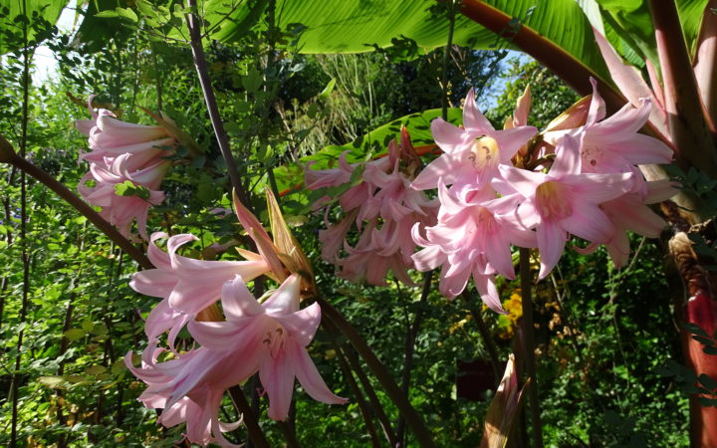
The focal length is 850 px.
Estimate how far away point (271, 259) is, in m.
0.583
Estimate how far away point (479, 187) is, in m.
0.654
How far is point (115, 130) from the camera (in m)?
0.730
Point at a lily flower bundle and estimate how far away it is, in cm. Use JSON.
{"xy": [537, 191], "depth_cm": 62.4}
